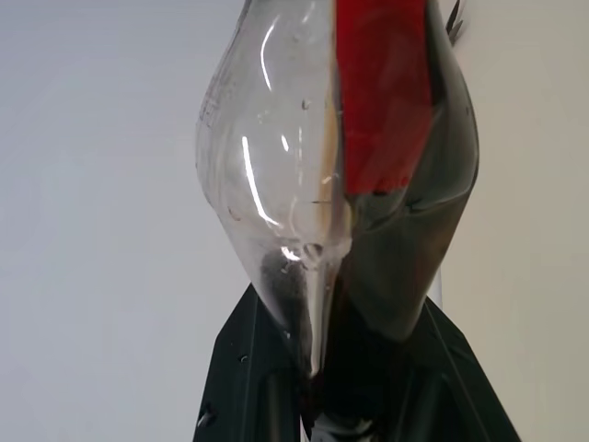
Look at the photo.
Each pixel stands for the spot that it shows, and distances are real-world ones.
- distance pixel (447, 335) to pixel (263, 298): 4 cm.
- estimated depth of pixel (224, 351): 6 cm.
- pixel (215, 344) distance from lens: 6 cm.
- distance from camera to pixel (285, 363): 6 cm.
